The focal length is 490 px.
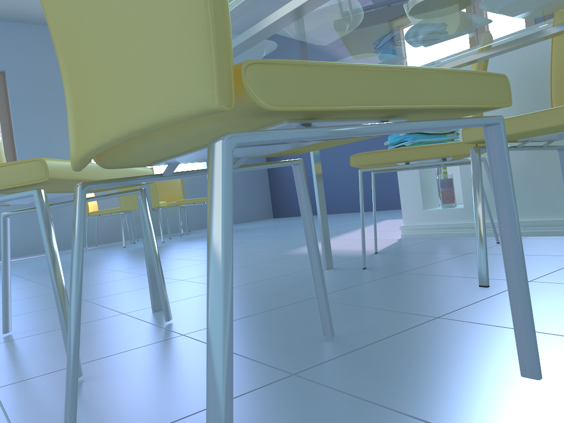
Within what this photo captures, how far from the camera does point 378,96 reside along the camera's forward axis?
1.45ft

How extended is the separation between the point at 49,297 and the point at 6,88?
14.1ft

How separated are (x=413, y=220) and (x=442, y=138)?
80 centimetres

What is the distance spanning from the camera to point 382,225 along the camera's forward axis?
3.35m

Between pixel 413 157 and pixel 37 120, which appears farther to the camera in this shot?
pixel 37 120

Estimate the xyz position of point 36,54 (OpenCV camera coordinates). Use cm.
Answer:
(-270, -173, 537)

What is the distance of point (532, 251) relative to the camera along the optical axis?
5.11 ft

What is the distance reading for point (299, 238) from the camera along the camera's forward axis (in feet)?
10.3

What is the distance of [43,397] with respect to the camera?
2.50 ft

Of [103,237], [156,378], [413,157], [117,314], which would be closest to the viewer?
[156,378]

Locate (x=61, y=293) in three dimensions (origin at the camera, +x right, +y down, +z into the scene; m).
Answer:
(-0.37, 0.14, 0.82)

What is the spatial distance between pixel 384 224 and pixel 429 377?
9.23 ft

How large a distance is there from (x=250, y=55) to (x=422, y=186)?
148 cm

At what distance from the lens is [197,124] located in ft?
1.38

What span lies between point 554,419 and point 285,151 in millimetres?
489

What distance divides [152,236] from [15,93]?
4.96 metres

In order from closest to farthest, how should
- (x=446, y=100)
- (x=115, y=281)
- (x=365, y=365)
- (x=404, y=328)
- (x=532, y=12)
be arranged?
1. (x=446, y=100)
2. (x=365, y=365)
3. (x=404, y=328)
4. (x=532, y=12)
5. (x=115, y=281)

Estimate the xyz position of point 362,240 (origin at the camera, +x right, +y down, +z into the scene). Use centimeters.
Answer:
(26, 10, 160)

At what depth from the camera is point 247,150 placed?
0.62 metres

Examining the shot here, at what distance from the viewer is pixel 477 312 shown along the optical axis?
3.08ft

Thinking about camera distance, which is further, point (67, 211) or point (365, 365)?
point (67, 211)

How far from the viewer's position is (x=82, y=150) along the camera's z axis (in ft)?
1.72

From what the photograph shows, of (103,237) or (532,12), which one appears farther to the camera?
(103,237)
